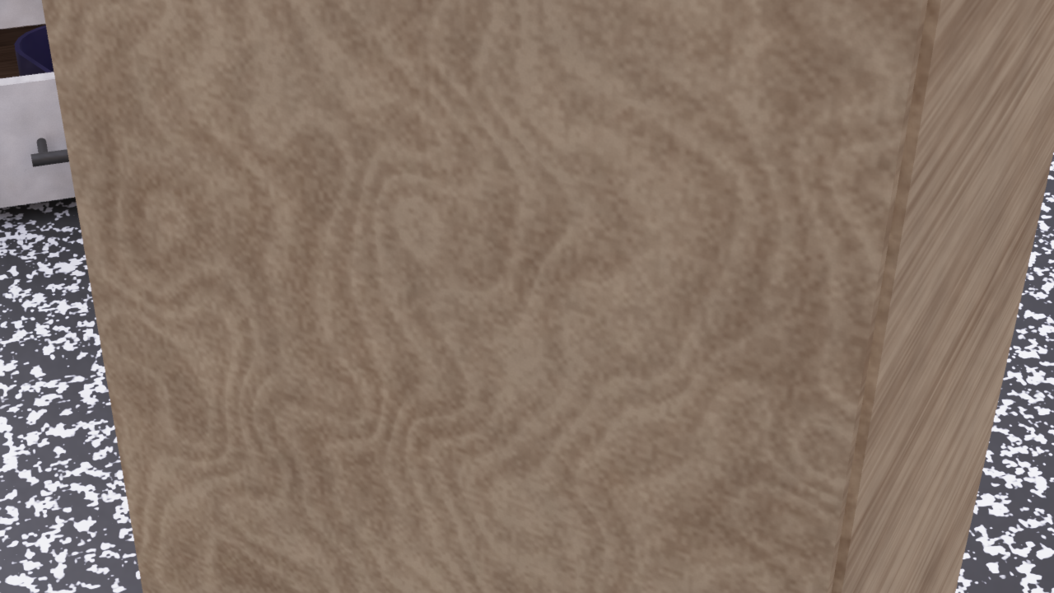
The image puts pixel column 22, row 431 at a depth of 121.5 centimetres.
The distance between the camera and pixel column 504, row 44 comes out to 50.7 centimetres.
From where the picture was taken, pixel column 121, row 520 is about 113.8 centimetres away.
